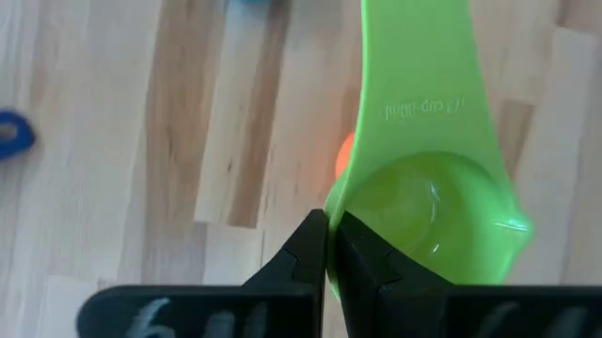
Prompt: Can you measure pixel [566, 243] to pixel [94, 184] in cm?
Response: 37.8

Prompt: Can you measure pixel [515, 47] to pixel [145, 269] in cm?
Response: 33.6

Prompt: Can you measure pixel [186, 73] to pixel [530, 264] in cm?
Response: 31.5

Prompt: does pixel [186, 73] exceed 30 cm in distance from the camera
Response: No.

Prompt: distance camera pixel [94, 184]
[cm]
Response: 20.3

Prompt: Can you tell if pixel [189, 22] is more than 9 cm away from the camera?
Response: Yes.

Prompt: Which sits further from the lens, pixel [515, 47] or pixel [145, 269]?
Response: pixel [515, 47]

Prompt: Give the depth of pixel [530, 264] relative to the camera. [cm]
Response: 25.7

